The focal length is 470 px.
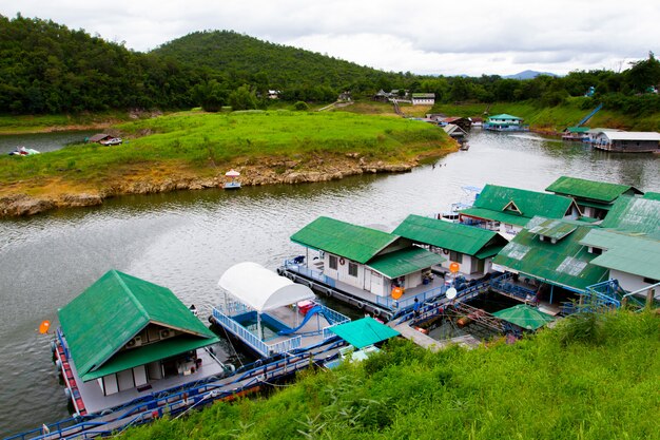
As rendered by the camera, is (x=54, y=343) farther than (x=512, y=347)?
Yes

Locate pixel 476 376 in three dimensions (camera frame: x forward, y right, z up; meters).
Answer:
(16.75, 5.19, -5.55)

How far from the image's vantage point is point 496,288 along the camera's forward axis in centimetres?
3234

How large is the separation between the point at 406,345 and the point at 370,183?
52474 millimetres

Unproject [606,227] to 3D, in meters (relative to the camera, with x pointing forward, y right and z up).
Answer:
(34.75, 20.43, -0.54)

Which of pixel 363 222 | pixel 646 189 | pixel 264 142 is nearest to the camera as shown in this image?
pixel 363 222

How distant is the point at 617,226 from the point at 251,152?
54108 mm

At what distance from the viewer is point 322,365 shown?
80.2 ft

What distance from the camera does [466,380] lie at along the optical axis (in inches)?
640

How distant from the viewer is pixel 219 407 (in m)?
18.1

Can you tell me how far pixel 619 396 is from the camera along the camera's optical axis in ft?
47.4

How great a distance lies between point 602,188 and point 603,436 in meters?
39.5

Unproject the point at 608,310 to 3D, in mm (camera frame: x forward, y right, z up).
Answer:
(21969, 13012, -4231)

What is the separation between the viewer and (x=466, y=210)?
45812 mm

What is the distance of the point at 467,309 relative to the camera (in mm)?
30531

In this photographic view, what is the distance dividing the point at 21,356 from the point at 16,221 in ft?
105

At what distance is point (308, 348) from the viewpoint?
25484 mm

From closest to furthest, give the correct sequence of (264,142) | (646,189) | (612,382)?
(612,382) < (646,189) < (264,142)

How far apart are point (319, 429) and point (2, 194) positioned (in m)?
58.7

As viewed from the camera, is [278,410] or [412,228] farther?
[412,228]

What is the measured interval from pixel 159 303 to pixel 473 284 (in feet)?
68.6

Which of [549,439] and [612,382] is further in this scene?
[612,382]

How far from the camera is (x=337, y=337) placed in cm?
2655
